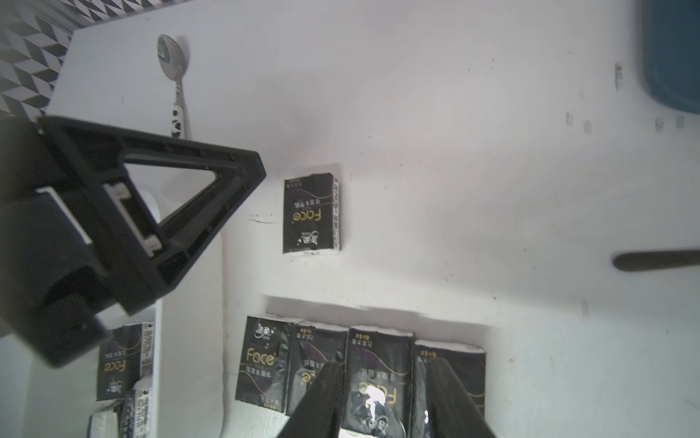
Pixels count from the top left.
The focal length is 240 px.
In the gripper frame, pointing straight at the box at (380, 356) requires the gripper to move down.
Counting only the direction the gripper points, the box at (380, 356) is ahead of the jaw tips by 5.1 cm.
